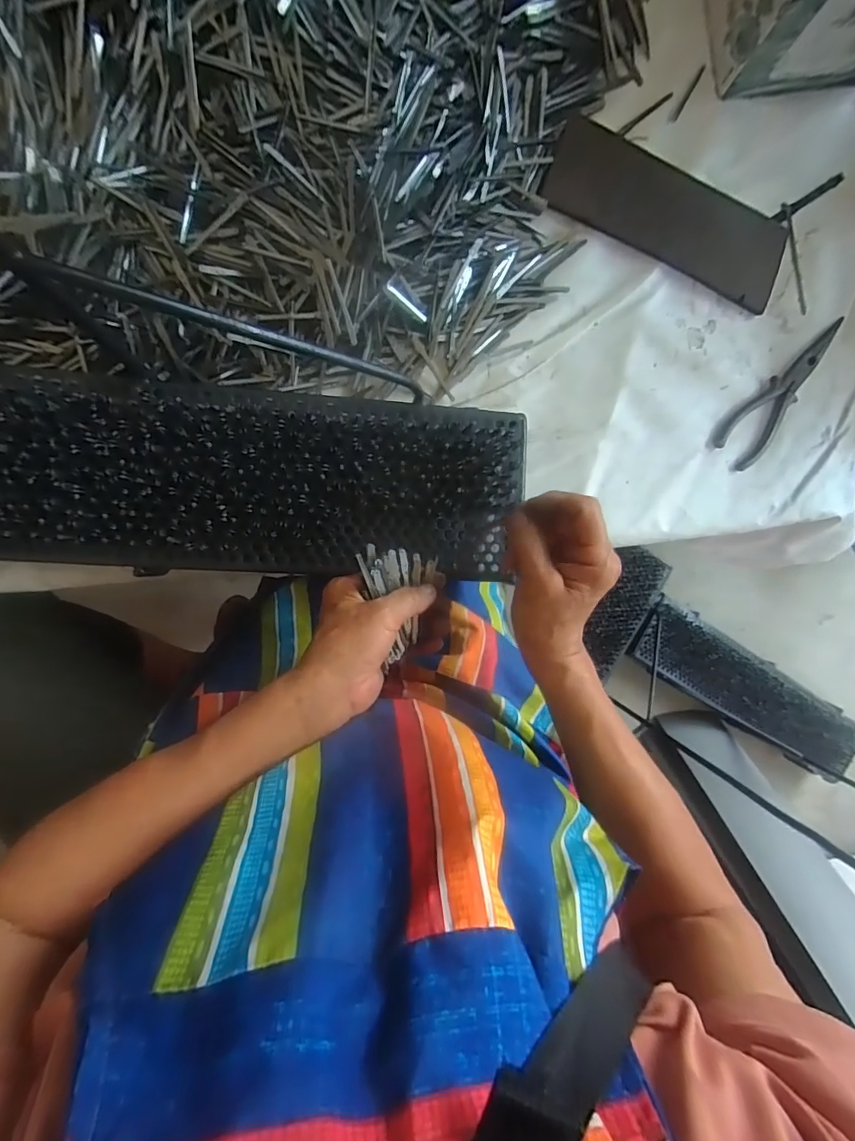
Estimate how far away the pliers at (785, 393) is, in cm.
52.7
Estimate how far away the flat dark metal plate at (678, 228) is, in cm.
49.5
